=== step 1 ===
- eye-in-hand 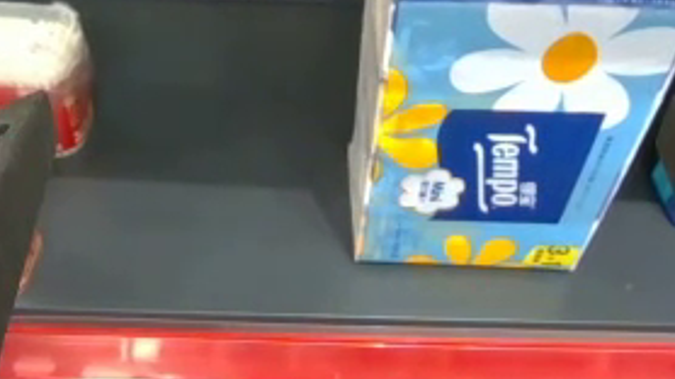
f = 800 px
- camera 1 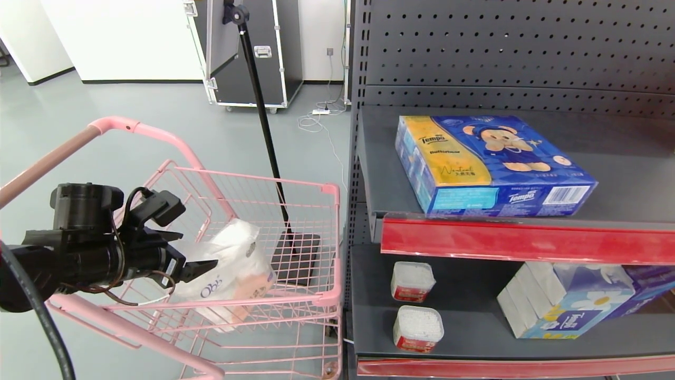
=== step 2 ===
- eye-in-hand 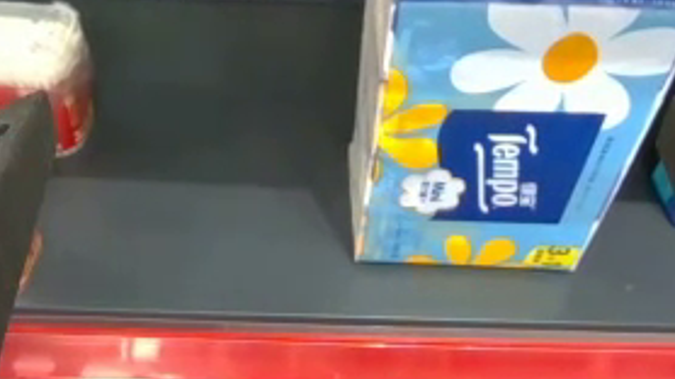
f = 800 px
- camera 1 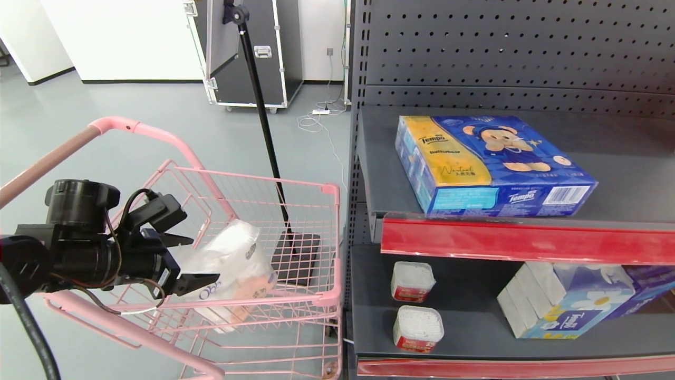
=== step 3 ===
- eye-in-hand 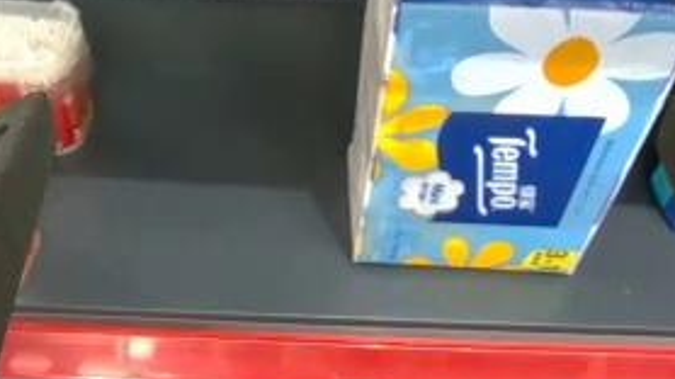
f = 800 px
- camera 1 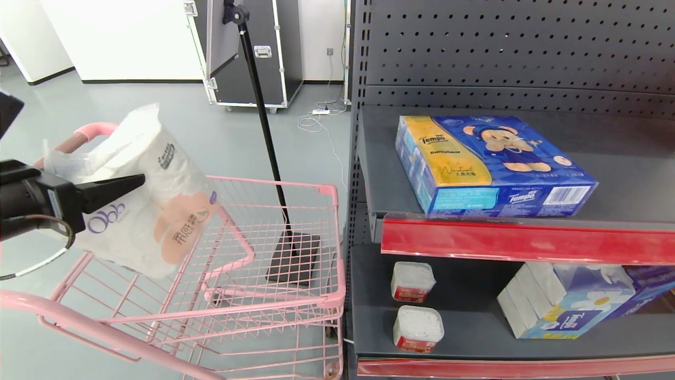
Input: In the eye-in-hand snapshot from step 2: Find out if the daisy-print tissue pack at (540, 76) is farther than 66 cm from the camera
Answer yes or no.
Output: No.
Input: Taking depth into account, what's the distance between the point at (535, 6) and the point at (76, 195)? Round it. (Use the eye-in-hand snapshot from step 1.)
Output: 31 cm.
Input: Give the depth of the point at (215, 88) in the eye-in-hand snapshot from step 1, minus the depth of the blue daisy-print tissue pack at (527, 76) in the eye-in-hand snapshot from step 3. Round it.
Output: 21 cm.
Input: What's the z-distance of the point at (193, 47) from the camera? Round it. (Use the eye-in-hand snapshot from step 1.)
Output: 59 cm.
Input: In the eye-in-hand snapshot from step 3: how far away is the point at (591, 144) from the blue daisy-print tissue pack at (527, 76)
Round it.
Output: 6 cm.
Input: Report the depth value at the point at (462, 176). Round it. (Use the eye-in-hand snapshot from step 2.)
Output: 41 cm.
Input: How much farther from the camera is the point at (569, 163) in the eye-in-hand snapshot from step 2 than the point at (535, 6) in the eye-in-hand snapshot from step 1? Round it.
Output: 7 cm.
